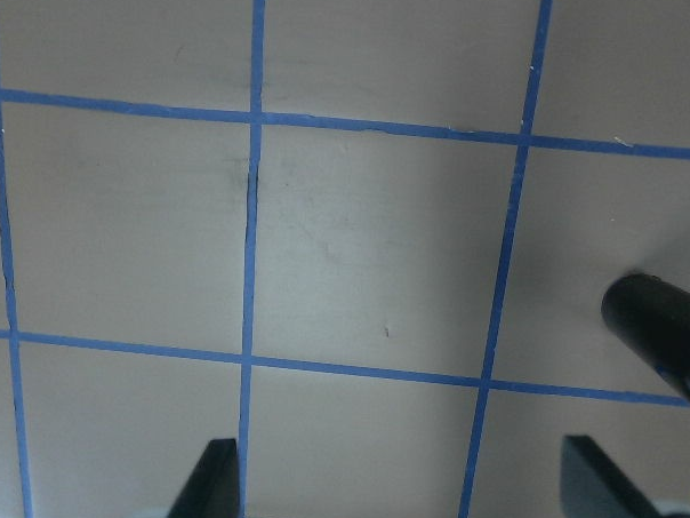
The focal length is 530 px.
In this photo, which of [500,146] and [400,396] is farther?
[400,396]

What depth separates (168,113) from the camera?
48.3cm

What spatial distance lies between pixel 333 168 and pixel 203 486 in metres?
0.389

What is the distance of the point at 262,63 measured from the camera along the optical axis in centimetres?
46.6

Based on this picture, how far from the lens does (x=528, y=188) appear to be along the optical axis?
47.7cm

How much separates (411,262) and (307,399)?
17.9 cm

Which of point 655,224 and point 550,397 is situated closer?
point 655,224

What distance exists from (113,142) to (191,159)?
7.4cm

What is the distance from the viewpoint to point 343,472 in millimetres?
564

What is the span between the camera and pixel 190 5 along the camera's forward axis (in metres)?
0.458

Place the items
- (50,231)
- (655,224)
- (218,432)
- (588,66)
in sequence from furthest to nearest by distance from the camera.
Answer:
(218,432), (50,231), (655,224), (588,66)

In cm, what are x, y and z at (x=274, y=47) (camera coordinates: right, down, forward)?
(-6.1, -18.5, 46.2)

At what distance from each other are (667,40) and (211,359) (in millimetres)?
510

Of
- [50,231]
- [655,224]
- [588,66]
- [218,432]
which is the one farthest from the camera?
[218,432]

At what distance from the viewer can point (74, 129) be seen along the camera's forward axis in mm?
492

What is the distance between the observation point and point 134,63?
0.473 metres

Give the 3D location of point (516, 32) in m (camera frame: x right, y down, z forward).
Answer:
(0.146, -0.193, 0.445)

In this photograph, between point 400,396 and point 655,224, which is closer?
point 655,224

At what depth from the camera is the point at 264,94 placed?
47.2 centimetres

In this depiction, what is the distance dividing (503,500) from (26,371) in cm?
52.0

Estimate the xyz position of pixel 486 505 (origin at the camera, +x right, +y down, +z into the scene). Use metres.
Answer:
(0.151, 0.264, 0.562)

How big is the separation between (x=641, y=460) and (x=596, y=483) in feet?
1.665

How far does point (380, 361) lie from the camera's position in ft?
1.737
